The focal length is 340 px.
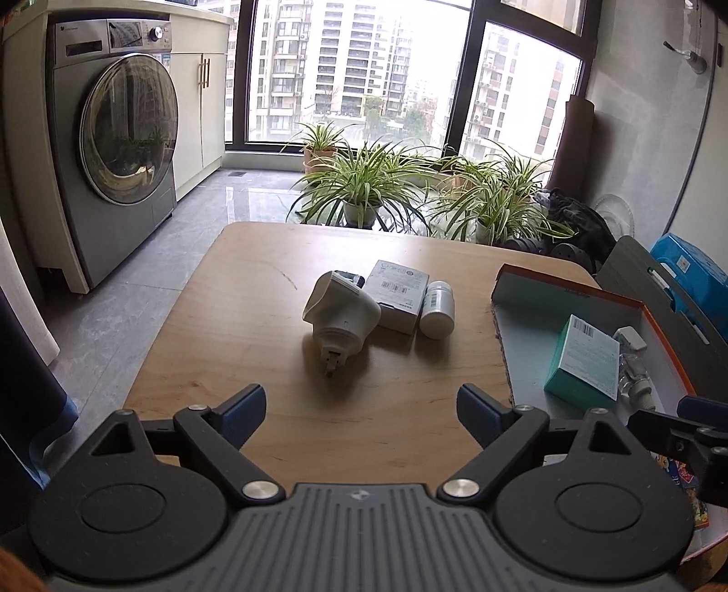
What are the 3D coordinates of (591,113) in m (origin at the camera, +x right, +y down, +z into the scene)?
(1.151, -1.007, 1.209)

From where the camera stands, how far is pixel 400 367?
282 mm

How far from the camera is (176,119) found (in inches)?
36.44

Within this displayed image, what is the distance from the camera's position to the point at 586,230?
112.2cm

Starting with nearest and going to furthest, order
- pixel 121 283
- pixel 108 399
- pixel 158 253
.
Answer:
pixel 108 399, pixel 121 283, pixel 158 253

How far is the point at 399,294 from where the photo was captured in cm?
31.7

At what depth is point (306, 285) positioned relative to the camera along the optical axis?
1.156 feet

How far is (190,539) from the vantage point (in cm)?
4.2

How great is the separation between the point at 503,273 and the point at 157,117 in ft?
3.767

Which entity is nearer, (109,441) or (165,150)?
(109,441)

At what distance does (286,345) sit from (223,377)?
62 millimetres

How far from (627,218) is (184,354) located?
5.469 feet

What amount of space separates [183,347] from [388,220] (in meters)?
1.052

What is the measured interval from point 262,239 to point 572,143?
5.412ft

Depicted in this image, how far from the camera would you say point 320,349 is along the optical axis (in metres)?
0.260

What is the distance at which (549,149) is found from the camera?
63.37 inches

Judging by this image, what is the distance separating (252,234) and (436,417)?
325 mm

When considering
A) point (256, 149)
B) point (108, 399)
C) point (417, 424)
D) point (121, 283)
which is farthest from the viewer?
point (256, 149)

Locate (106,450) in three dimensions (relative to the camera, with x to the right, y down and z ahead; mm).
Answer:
(-68, 36, 65)

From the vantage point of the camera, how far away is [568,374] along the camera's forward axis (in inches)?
9.92

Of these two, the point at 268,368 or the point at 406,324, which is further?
the point at 406,324

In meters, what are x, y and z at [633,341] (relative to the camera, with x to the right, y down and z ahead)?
(0.313, 0.034, 0.302)

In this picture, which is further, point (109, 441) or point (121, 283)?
point (121, 283)
